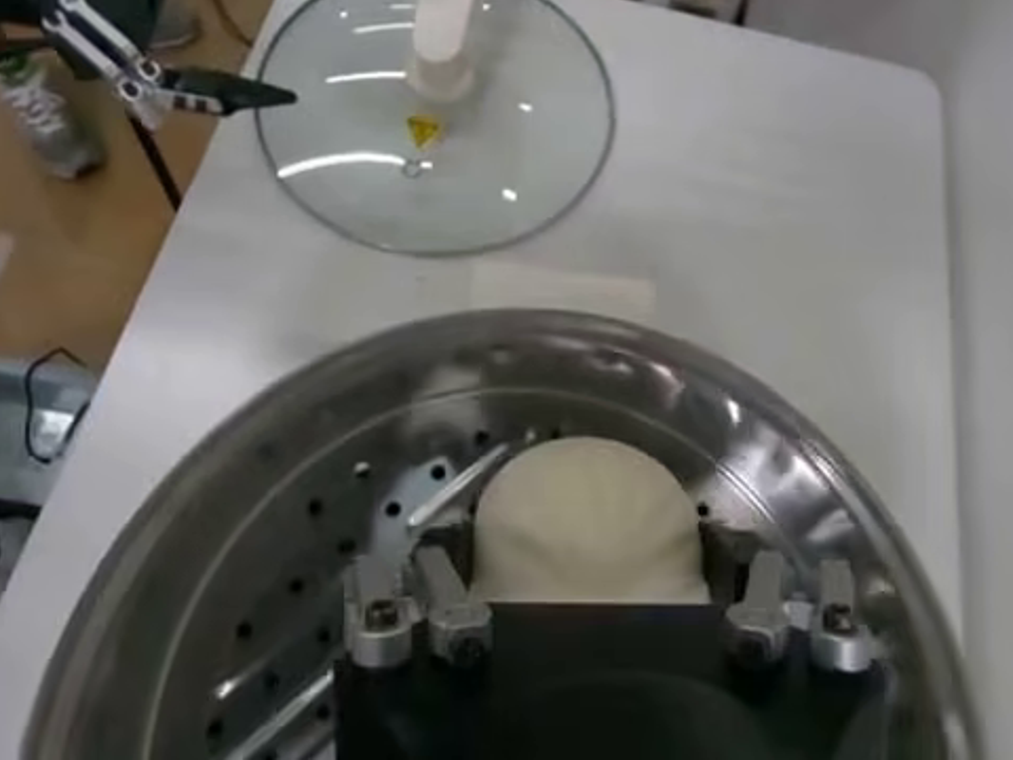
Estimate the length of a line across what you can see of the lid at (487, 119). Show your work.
Physical size ≈ 27.7 cm
Endpoints: (258, 119), (613, 119)
Size in pixels = 613 - 258 = 355 px
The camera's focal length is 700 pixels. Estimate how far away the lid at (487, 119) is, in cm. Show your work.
Depth = focal length * physical size / size in pixels = 700 * 27.7 / 355 = 54.6 cm
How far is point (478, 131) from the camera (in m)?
0.546
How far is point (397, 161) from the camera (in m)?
0.530
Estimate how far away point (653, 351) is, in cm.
27.5
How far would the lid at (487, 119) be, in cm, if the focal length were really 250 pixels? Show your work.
Depth = focal length * physical size / size in pixels = 250 * 27.7 / 355 = 19.5 cm
